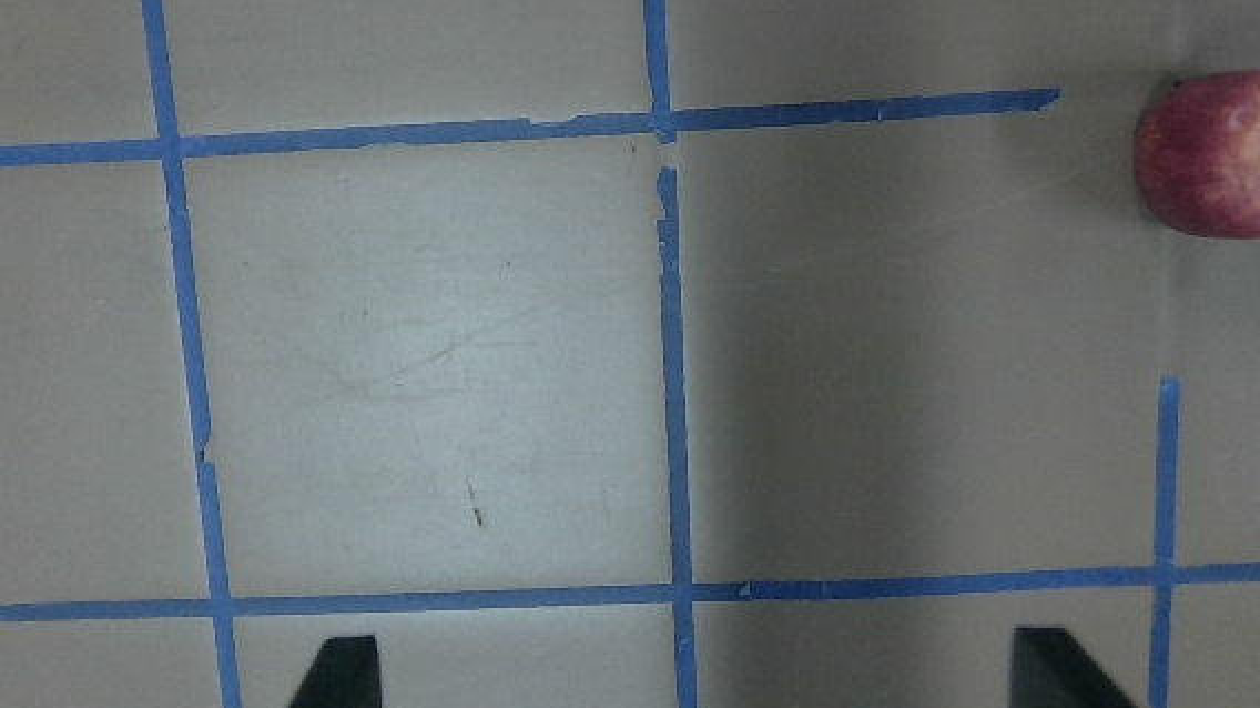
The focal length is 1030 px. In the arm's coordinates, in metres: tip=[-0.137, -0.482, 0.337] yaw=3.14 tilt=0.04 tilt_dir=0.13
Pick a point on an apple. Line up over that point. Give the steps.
Apple: at (1227, 140)
Spot straight below the gripper: (666, 317)
Gap right in the image ≈ 0.232 m
Gap up in the image ≈ 0.079 m
Image right, in the arm's axes = (cos(yaw), sin(yaw)) = (cos(3.14), sin(3.14)) = (-1.000, 0.002)
Image up, in the arm's axes = (-sin(yaw), cos(yaw)) = (-0.002, -1.000)
Move = gap right × image right + gap up × image up = 0.232 × (-1.000, 0.002) + 0.079 × (-0.002, -1.000) = (-0.232, -0.079) m
New position = tip + move = (-0.137, -0.482) + (-0.232, -0.079) = (-0.369, -0.561) m
Distance to move = √((-0.232)² + (-0.079)²) = 0.245 m
Lined up before moving (within 0.02 m)? 0.245 ≥ 0.02, so no
